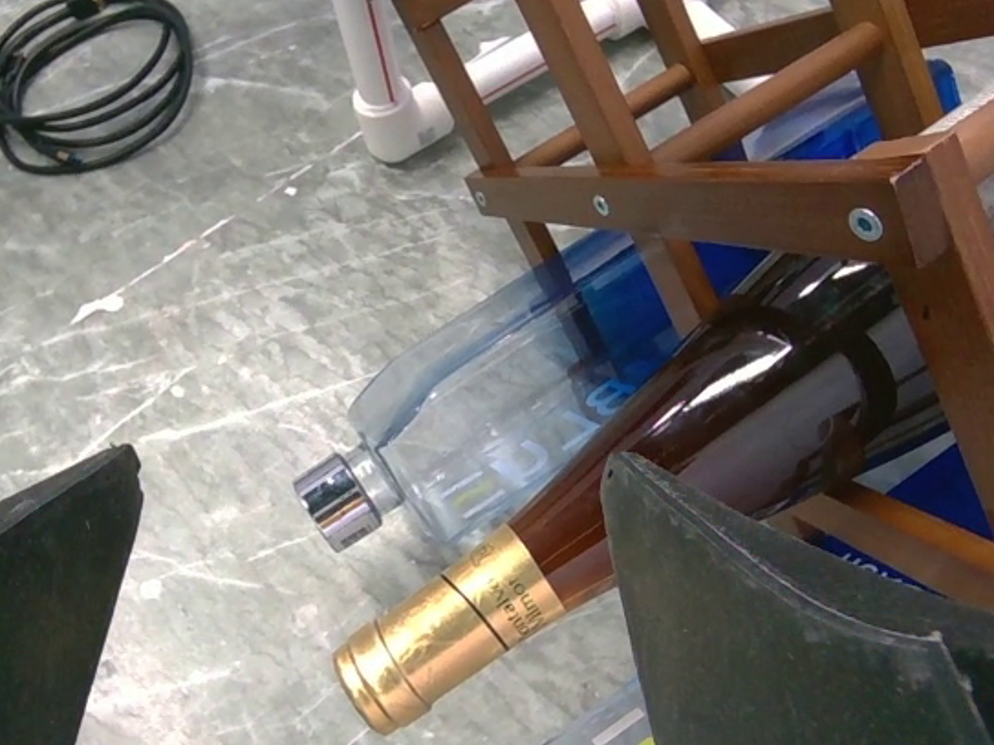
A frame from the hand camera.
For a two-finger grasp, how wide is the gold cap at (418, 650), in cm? 2.6 centimeters
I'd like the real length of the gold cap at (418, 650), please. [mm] 60 millimeters
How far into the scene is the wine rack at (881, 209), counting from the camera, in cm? 15.3 centimeters
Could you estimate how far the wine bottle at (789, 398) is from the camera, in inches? 8.4 inches
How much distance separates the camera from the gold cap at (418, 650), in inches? 8.4 inches
